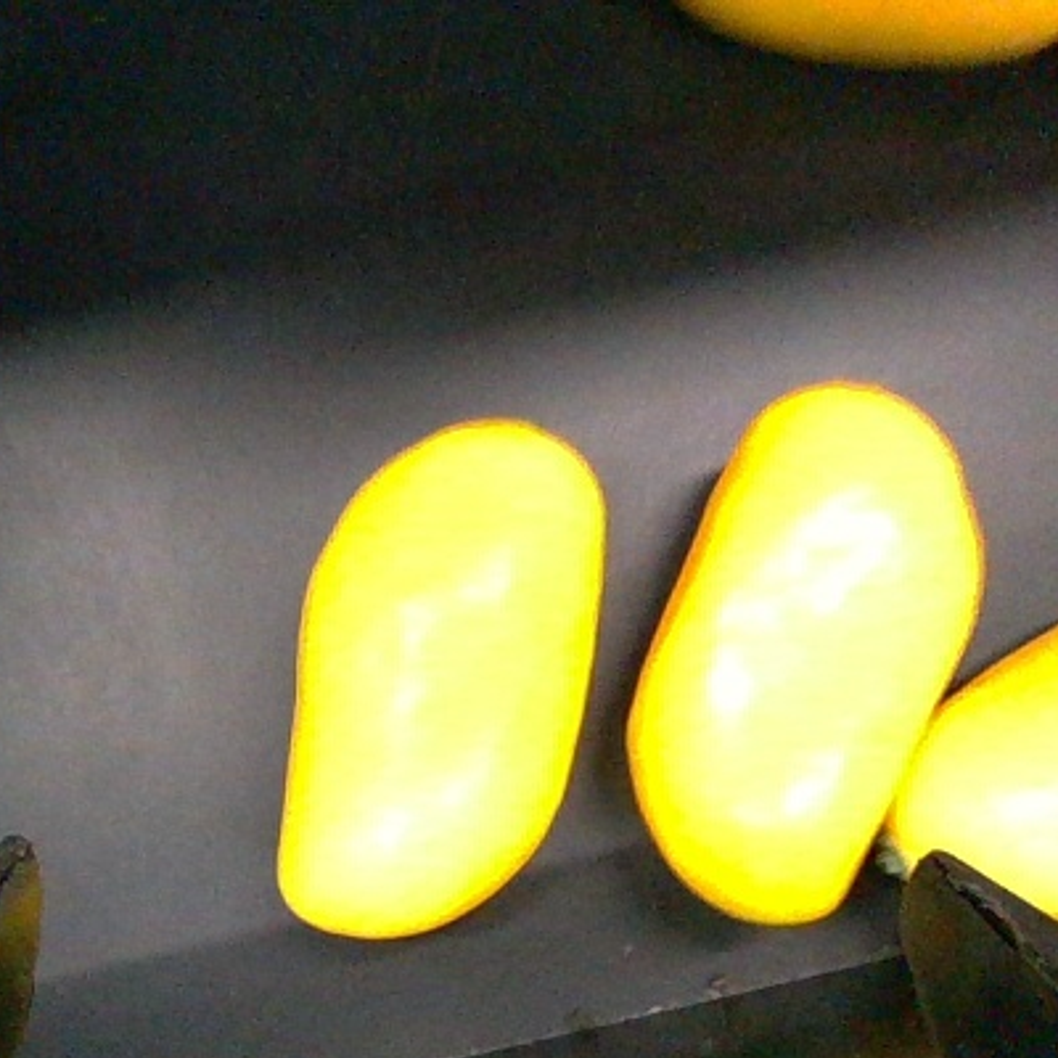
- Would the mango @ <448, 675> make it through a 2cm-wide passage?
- nope
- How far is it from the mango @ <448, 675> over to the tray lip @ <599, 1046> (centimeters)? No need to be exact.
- Approximately 8cm.
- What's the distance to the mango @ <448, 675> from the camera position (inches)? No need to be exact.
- Depth: 7in.
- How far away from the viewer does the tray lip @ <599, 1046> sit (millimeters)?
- Somewhere near 197mm.
